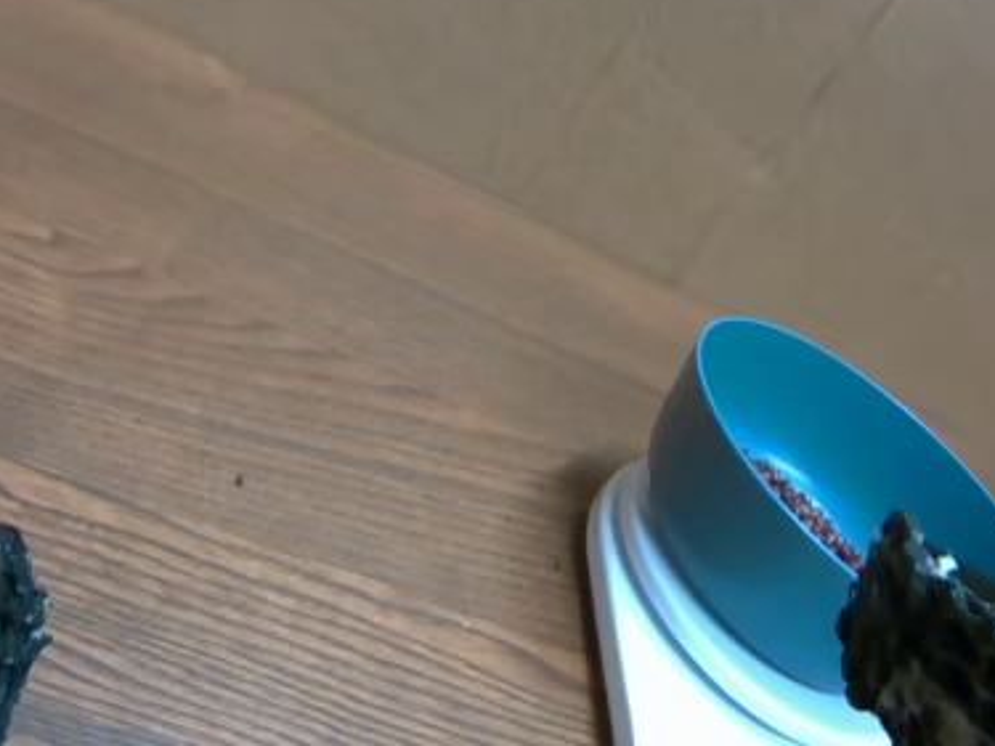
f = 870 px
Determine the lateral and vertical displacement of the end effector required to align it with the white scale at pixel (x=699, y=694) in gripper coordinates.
The gripper should go 3.4 inches right and 8.0 inches down.

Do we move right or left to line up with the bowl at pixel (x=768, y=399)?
I'd say right.

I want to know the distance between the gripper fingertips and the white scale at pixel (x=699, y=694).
10.4 inches in a straight line.

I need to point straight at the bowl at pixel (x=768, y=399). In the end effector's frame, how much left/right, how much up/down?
To center the bowl at pixel (x=768, y=399) on the tool axis, the gripper moves 5.9 inches right and 6.7 inches down.

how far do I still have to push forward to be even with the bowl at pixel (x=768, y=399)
Approx. 11.1 inches.

